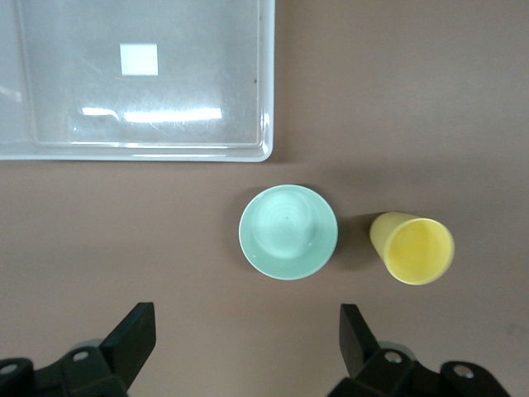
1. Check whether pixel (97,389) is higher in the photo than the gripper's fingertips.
No.
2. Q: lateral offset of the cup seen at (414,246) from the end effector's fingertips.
191 mm right.
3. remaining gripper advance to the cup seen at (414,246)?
229 mm.
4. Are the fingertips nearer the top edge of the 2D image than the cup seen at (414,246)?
No.
